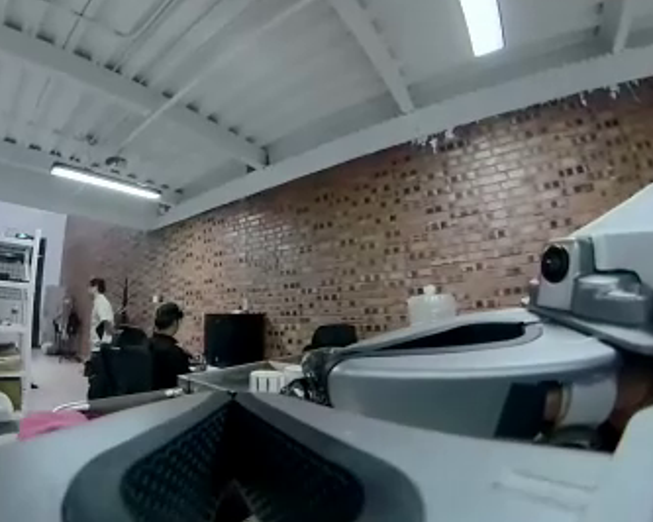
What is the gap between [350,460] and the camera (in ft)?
0.227

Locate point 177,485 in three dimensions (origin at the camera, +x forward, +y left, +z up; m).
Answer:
(0.067, 0.038, -0.067)

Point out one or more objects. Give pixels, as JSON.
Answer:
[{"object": "cloth", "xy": [50, 422]}]

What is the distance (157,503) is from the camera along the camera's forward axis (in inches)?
2.30

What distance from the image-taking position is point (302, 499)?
7.5 cm

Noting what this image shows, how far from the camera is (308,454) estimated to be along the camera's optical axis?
74 millimetres

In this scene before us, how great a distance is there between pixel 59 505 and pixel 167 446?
0.033 metres

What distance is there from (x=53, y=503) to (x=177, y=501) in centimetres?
4.0

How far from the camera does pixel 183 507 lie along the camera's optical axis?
6.8cm

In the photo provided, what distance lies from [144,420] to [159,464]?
0.015 meters

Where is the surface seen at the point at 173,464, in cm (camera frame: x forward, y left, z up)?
(6.6, 3.8, -5.9)

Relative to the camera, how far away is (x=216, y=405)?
0.091 meters

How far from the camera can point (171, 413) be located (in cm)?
7.8

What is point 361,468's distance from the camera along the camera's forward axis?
6.7 cm
